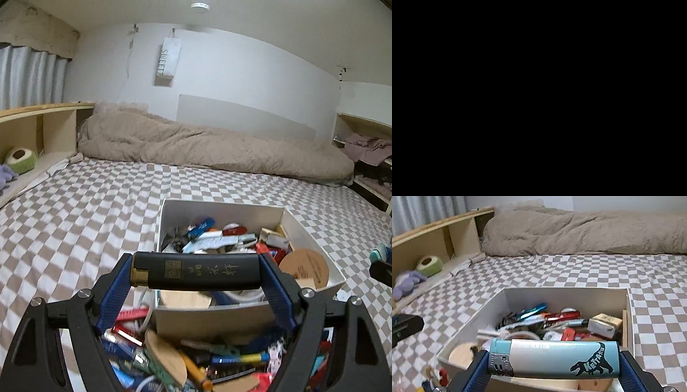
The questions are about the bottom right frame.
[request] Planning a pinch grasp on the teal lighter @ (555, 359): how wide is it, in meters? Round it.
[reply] 0.02 meters
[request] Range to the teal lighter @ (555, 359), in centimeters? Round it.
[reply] 11 centimeters
